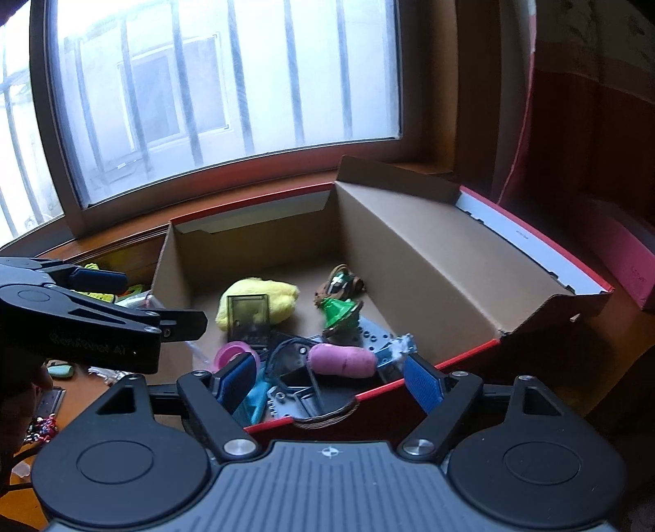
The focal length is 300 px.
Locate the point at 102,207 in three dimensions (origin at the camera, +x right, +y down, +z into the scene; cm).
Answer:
(-42.9, -14.5, 43.6)

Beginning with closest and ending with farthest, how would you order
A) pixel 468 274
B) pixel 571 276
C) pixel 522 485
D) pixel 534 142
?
pixel 522 485 → pixel 468 274 → pixel 571 276 → pixel 534 142

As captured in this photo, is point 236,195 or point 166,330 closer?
point 166,330

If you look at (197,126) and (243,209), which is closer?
(243,209)

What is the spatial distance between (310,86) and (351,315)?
21.08 inches

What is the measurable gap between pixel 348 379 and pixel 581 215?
60.5 centimetres

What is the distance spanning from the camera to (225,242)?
0.414m

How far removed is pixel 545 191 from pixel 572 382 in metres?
0.448

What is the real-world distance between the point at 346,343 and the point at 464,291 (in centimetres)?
15.0

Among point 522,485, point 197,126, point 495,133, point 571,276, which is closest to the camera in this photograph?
point 522,485

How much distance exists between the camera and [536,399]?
7.2cm

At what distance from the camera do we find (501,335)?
17.6cm

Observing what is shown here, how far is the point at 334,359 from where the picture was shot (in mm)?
254

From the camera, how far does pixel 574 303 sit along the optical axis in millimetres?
171

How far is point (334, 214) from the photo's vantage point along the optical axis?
1.442 ft

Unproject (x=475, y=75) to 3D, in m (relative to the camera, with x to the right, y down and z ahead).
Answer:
(0.256, -0.372, 0.402)

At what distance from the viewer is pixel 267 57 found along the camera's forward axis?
0.500m

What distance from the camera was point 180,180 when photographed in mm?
471

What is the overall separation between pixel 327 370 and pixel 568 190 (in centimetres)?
64.5

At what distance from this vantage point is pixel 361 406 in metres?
0.154

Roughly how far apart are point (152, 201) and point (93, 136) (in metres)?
0.261

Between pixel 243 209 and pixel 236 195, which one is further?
pixel 236 195

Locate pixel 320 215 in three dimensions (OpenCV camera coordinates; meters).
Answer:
(-0.016, -0.102, 0.437)
